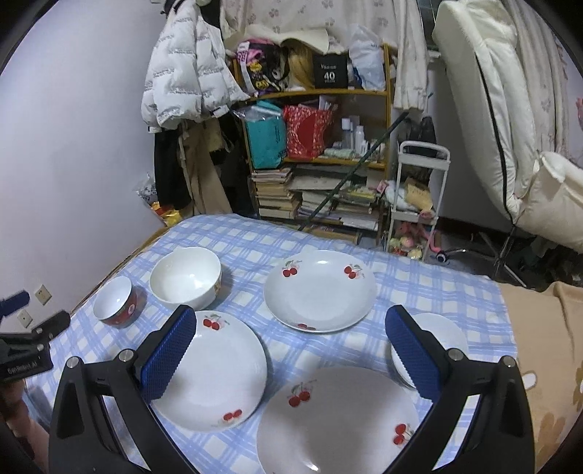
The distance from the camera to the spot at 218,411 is 8.8 inches.
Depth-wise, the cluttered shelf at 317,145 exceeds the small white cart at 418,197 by 8.2 inches.
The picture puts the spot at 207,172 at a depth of 43.4 inches.
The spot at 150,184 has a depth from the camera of 42.2 inches.
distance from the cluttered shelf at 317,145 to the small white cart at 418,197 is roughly 19.8 inches
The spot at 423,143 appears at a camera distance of 24.0 inches.
